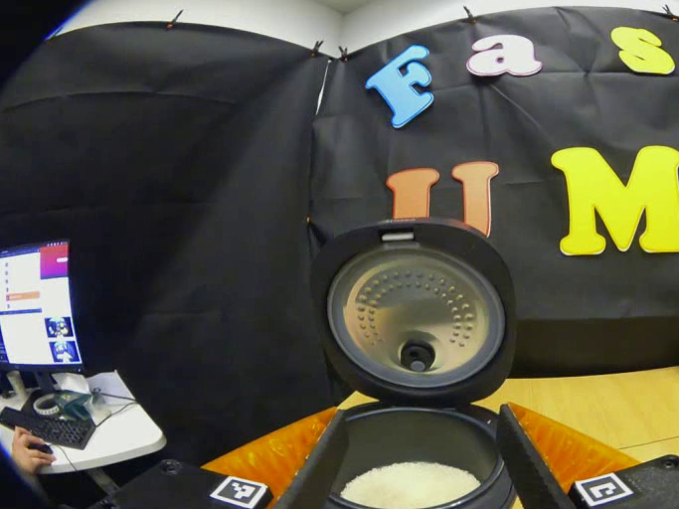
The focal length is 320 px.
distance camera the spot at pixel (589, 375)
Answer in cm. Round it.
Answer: It's 52 centimetres away.
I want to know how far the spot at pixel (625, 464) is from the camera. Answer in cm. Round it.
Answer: Close to 5 centimetres.
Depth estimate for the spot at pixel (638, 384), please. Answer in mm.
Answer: Roughly 380 millimetres from the viewpoint.
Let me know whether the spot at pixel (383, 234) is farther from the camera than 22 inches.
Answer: no
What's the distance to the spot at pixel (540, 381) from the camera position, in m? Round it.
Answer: The camera is 0.55 metres from the spot at pixel (540, 381).
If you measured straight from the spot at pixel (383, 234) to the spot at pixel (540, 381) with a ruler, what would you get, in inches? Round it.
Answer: Somewhere around 24 inches.
